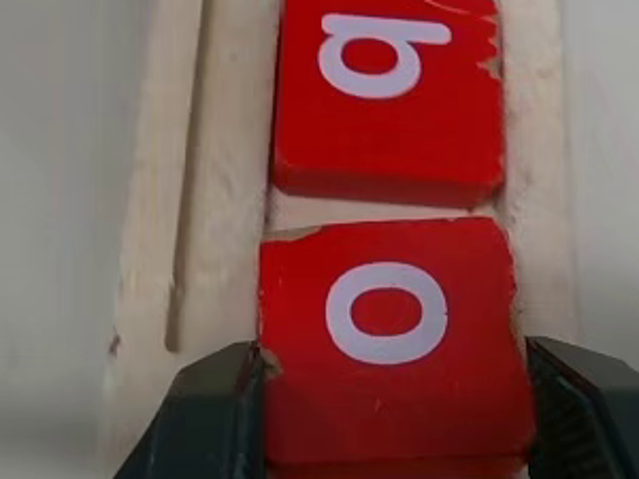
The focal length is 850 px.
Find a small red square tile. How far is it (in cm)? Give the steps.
Position in the image: (399, 384)
Edge pixels: (272, 358), (519, 345)
Span in the image = √((519 - 272)² + (358 - 345)²) = 247 px
Physical span ≈ 2.7 cm
Distance from the camera = focal length × physical span / span in the image = 850 × 2.7 / 247 = 9.3 cm
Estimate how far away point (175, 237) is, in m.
0.113
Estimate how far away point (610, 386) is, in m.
0.079
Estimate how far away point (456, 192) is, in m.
0.112
